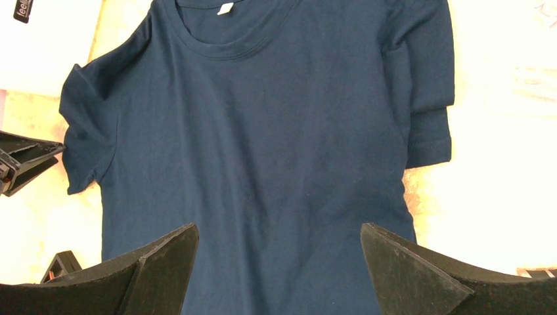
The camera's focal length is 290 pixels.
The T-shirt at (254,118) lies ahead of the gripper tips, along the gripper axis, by 18.4 centimeters.
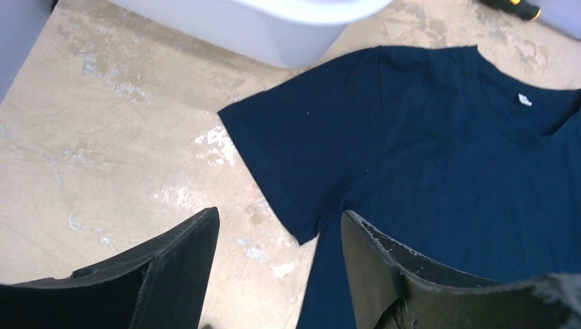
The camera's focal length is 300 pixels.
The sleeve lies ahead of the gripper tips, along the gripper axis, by 18.4 centimeters.
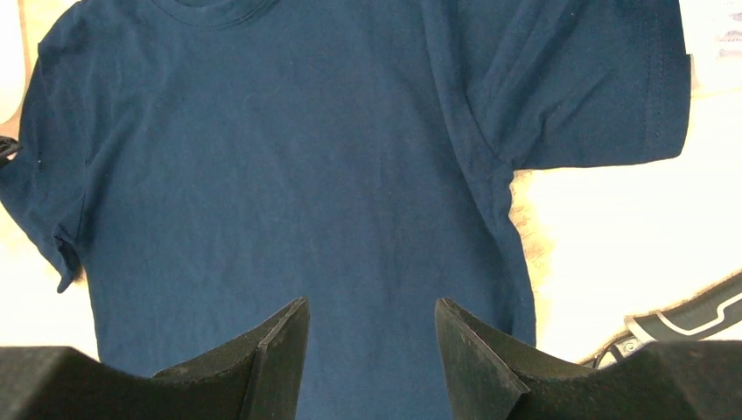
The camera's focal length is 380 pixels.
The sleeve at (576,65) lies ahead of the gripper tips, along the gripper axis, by 12.6 centimeters.
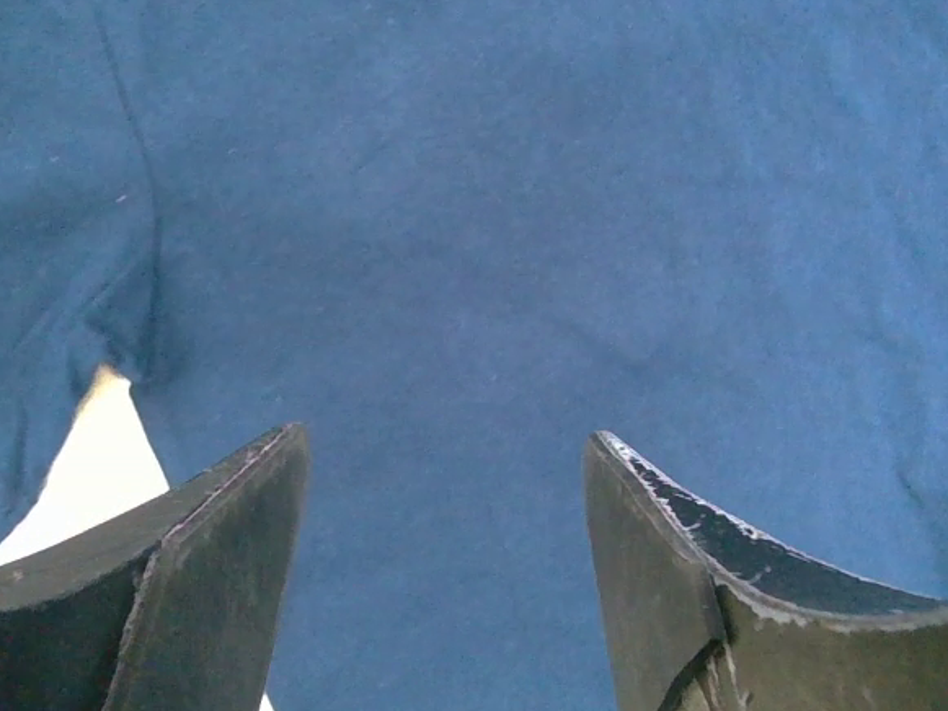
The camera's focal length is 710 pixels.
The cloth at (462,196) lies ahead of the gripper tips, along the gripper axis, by 10.8 centimeters.
